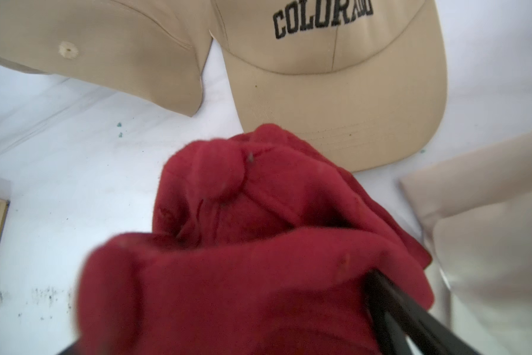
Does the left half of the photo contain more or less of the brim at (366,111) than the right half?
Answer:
Less
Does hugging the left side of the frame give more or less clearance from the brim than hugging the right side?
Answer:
More
